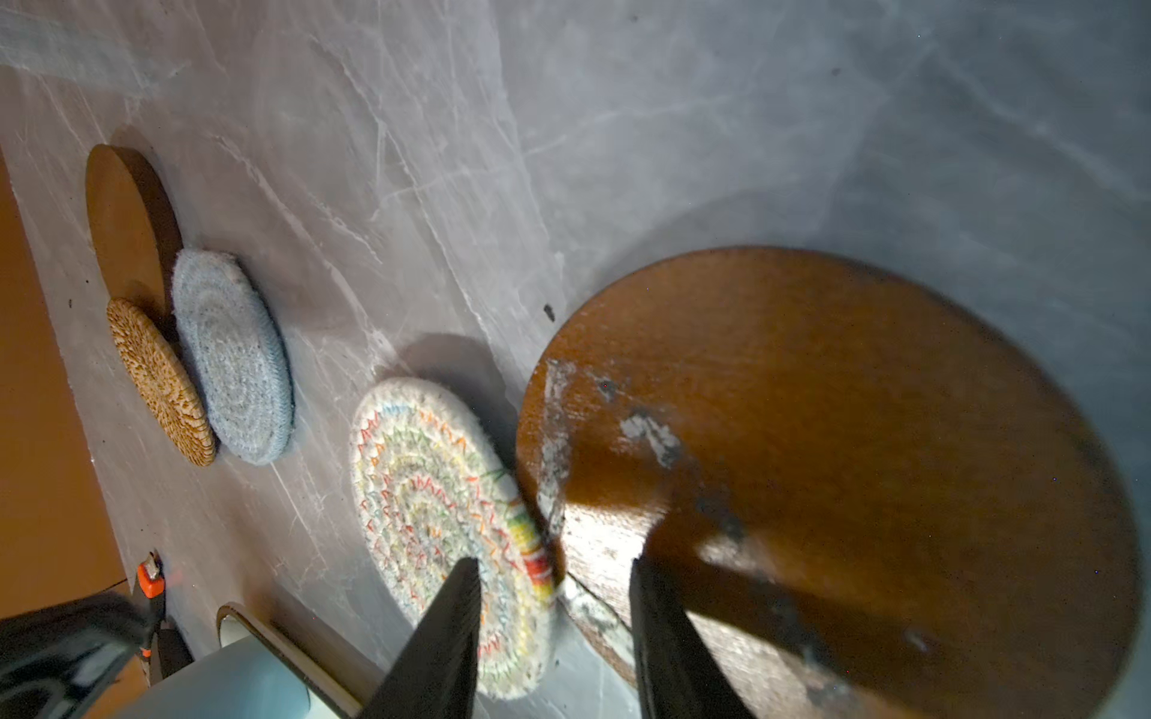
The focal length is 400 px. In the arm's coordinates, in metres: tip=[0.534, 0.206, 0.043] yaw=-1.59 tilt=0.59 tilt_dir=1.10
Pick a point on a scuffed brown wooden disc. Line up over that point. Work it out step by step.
Scuffed brown wooden disc: pixel (781, 420)
Where the gripper would land: (584, 543)
Offset right in the picture ~ 0.041 m
Offset up in the picture ~ 0.041 m
Picture right, in the arm's axes = (cos(yaw), sin(yaw)) = (cos(-1.59), sin(-1.59)) = (-0.019, -1.000)
Picture up, in the arm's axes = (-sin(yaw), cos(yaw)) = (1.000, -0.019)
Move = offset right * picture right + offset up * picture up = 0.041 * (-0.019, -1.000) + 0.041 * (1.000, -0.019) = (0.040, -0.042) m
New position = tip + move = (0.534, 0.206) + (0.040, -0.042) = (0.574, 0.164) m
Distance to move = sqrt(0.040**2 + (-0.042)**2) = 0.058 m
Lined up already (within 0.02 m)? 0.058 >= 0.02, so no
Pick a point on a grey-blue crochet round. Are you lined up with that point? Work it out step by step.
Grey-blue crochet round: pixel (229, 338)
Where the gripper would land: (584, 543)
Offset right in the picture ~ -0.198 m
Offset up in the picture ~ 0.030 m
Picture right, in the arm's axes = (cos(yaw), sin(yaw)) = (cos(-1.59), sin(-1.59)) = (-0.019, -1.000)
Picture up, in the arm's axes = (-sin(yaw), cos(yaw)) = (1.000, -0.019)
Move = offset right * picture right + offset up * picture up = -0.198 * (-0.019, -1.000) + 0.030 * (1.000, -0.019) = (0.034, 0.197) m
New position = tip + move = (0.534, 0.206) + (0.034, 0.197) = (0.568, 0.403) m
Distance to move = sqrt(0.034**2 + 0.197**2) = 0.200 m
Lined up (within 0.02 m)? 0.200 >= 0.02, so no
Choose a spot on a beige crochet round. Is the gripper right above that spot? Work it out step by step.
Beige crochet round: pixel (157, 372)
Where the gripper would land: (584, 543)
Offset right in the picture ~ -0.281 m
Offset up in the picture ~ 0.004 m
Picture right, in the arm's axes = (cos(yaw), sin(yaw)) = (cos(-1.59), sin(-1.59)) = (-0.019, -1.000)
Picture up, in the arm's axes = (-sin(yaw), cos(yaw)) = (1.000, -0.019)
Move = offset right * picture right + offset up * picture up = -0.281 * (-0.019, -1.000) + 0.004 * (1.000, -0.019) = (0.009, 0.281) m
New position = tip + move = (0.534, 0.206) + (0.009, 0.281) = (0.543, 0.487) m
Distance to move = sqrt(0.009**2 + 0.281**2) = 0.281 m
Lined up (within 0.02 m)? 0.281 >= 0.02, so no
